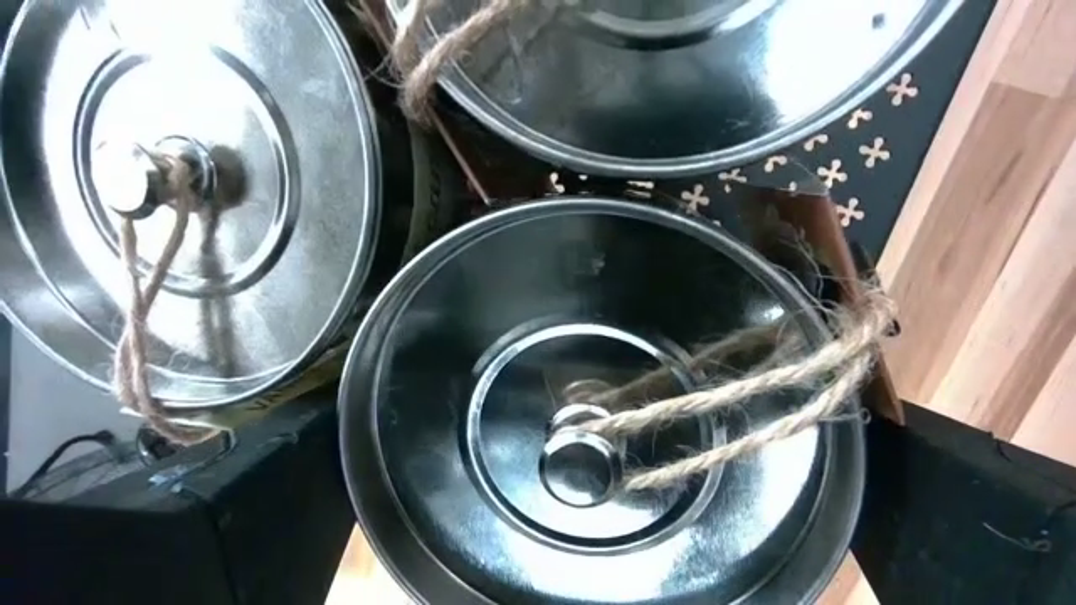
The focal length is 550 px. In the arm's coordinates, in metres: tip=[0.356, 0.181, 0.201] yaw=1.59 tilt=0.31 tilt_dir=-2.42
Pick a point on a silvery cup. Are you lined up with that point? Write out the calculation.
Silvery cup: pixel (579, 473)
Going straight down, the gripper lands at: (591, 404)
Offset right in the image ≈ 0.002 m
Offset up in the image ≈ -0.002 m
Image right, in the arm's axes = (cos(yaw), sin(yaw)) = (cos(1.59), sin(1.59)) = (-0.019, 1.000)
Image up, in the arm's axes = (-sin(yaw), cos(yaw)) = (-1.000, -0.019)
Move = offset right × image right + offset up × image up = 0.002 × (-0.019, 1.000) + (-0.002) × (-1.000, -0.019) = (0.002, 0.002) m
Target = tip + move = (0.356, 0.181) + (0.002, 0.002) = (0.358, 0.183) m
Length of the move = √(0.002² + 0.002²) = 0.003 m
Lined up (within 0.02 m)? 0.003 < 0.02, so yes
